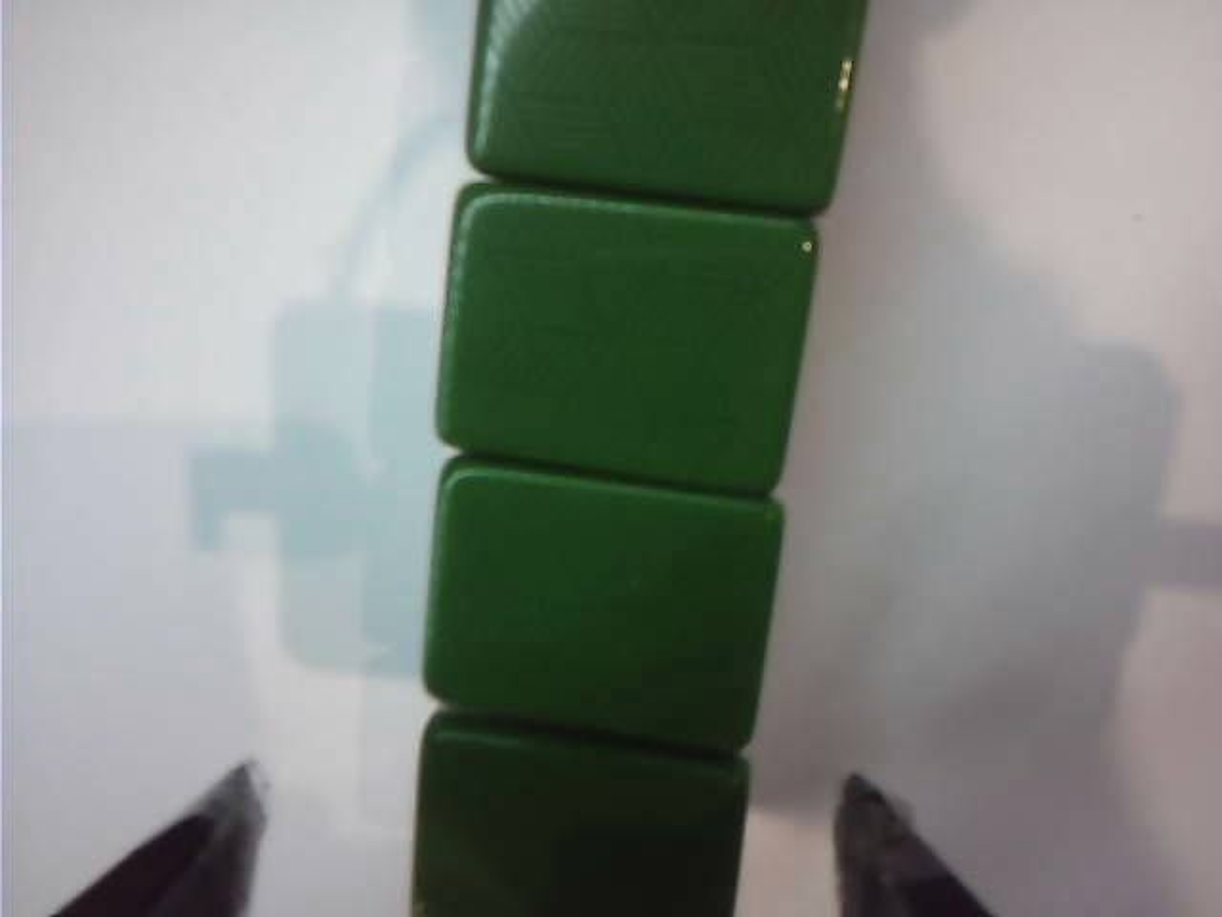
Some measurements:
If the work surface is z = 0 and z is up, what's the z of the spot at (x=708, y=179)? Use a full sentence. Measured up from the work surface, the spot at (x=708, y=179) is at 4.5 cm.
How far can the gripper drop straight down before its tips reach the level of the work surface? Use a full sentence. The tool tip's height over the work surface is 6.3 cm.
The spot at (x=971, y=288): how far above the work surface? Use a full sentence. The spot at (x=971, y=288) is 0.0 cm above the work surface.
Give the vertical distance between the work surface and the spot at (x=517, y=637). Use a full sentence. The spot at (x=517, y=637) is 4.5 cm above the work surface.
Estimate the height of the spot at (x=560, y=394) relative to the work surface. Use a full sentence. The spot at (x=560, y=394) is 4.5 cm above the work surface.
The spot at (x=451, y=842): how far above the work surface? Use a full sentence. Measured up from the work surface, the spot at (x=451, y=842) is at 4.5 cm.
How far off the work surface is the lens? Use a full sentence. The camera is 14.9 cm above the work surface.
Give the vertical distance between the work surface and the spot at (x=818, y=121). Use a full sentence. Relative to the work surface, the height of the spot at (x=818, y=121) is 4.4 cm.
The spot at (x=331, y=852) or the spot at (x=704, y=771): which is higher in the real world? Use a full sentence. The one that's higher is the spot at (x=704, y=771).
